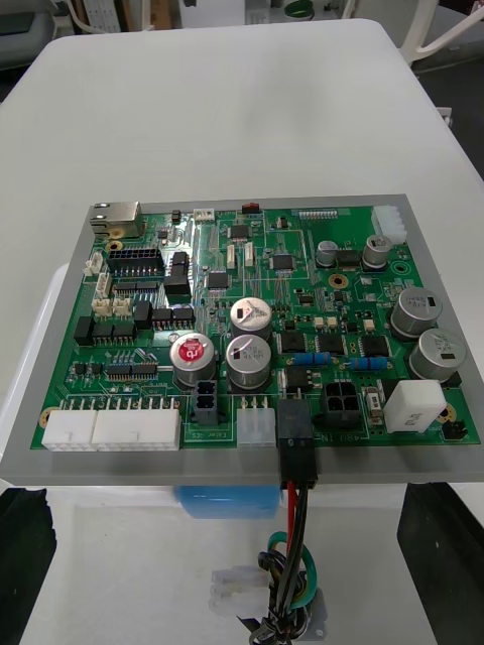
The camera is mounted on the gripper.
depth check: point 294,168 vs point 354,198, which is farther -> point 294,168
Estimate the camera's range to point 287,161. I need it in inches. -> roughly 21.7 inches
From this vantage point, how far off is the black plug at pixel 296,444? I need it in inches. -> roughly 5.4 inches
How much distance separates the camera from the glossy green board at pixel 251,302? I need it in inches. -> roughly 6.7 inches
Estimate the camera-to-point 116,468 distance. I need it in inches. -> roughly 5.8 inches
